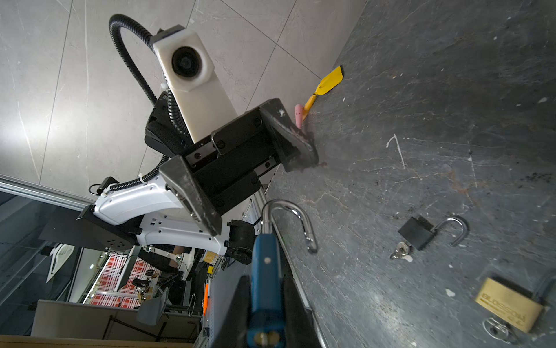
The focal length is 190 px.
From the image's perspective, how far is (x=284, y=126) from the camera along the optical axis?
14.7 centimetres

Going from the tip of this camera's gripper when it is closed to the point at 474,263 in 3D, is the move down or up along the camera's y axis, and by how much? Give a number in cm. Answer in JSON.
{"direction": "down", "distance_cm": 4.0}

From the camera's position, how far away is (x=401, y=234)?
0.273 metres

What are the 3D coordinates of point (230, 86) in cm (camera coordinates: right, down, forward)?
(-11.8, -27.5, 65.4)

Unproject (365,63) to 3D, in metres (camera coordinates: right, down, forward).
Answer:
(0.249, -0.258, 0.482)

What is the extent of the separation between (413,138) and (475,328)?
23.5 centimetres

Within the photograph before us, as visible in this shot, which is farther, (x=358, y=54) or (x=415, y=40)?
(x=358, y=54)

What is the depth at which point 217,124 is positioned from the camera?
7.26 inches

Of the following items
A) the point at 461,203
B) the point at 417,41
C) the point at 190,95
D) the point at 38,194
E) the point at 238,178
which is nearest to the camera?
the point at 190,95

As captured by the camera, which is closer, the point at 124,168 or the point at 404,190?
the point at 404,190

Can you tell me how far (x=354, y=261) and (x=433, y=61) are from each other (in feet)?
1.137

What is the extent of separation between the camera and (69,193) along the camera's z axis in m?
0.653

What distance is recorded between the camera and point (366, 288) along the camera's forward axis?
30.0 cm

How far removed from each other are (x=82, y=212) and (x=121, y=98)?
383 millimetres

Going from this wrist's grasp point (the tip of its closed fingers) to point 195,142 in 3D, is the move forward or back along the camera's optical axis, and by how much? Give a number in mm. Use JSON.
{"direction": "forward", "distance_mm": 80}

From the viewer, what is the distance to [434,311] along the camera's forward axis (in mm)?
226

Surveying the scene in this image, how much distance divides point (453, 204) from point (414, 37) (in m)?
0.324

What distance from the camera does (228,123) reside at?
0.172 meters

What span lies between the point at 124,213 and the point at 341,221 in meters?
0.410

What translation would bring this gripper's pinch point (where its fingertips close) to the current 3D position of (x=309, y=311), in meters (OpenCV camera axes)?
(0.087, 0.197, 0.280)

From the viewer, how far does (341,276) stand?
1.126 ft

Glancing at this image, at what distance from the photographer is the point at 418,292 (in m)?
0.245

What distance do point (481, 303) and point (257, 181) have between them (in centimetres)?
24.9

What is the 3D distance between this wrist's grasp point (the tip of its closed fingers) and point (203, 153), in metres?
0.117

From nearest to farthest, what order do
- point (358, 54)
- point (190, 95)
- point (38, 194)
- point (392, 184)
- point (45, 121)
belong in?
point (190, 95) < point (392, 184) < point (358, 54) < point (45, 121) < point (38, 194)

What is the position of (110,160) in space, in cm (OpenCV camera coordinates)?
(-51.5, -4.3, 64.7)

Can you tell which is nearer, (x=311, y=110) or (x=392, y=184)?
(x=392, y=184)
